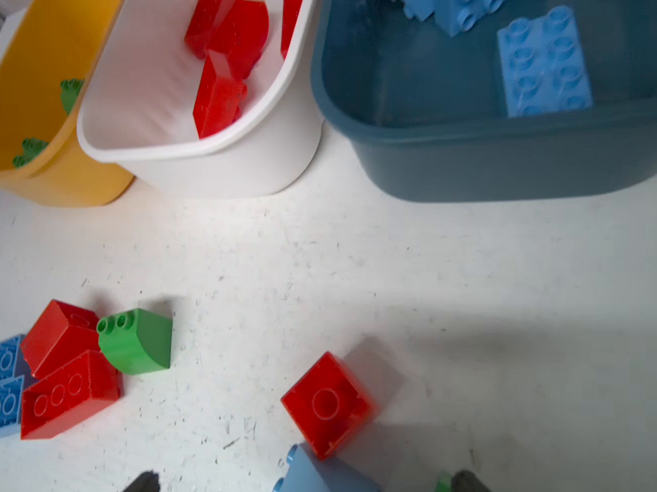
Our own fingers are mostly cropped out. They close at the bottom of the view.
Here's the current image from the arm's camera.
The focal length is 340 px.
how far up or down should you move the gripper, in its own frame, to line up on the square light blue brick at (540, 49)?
Up: 4.4 inches.

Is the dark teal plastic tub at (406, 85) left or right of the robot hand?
Right.

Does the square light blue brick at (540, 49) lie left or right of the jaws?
Right.

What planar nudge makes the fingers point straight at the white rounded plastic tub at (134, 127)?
Left: 5.0 inches and up: 3.1 inches.

